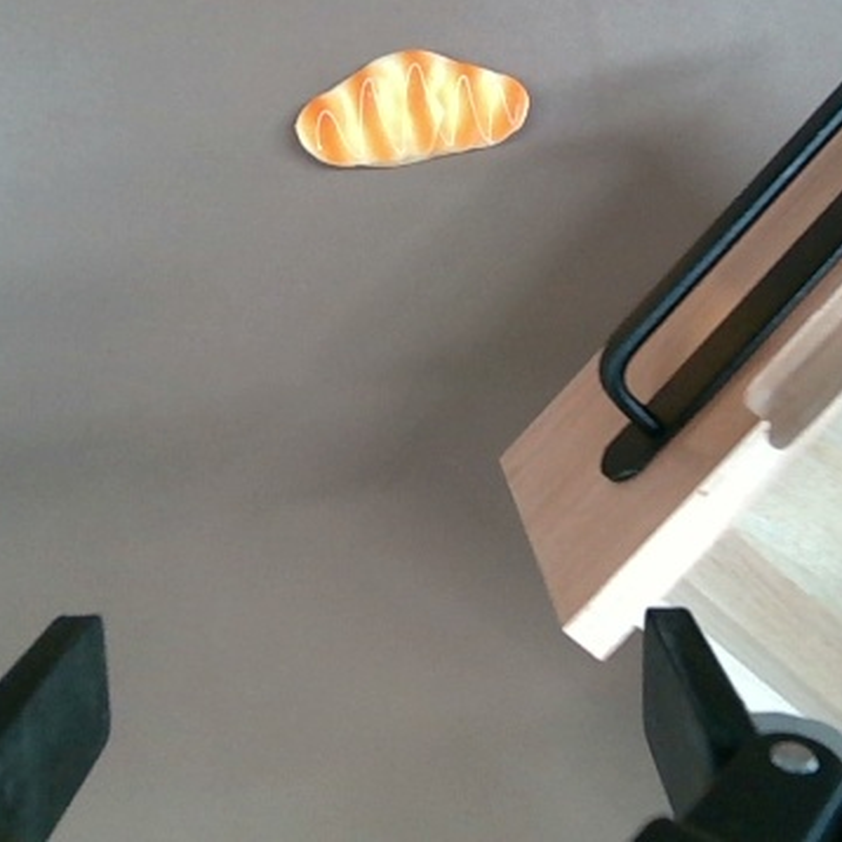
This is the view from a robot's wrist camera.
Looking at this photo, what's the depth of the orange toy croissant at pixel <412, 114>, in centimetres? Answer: 53.4 cm
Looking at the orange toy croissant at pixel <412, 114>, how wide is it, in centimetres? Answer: 6.5 cm
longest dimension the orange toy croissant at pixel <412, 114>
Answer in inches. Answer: 5.3 in
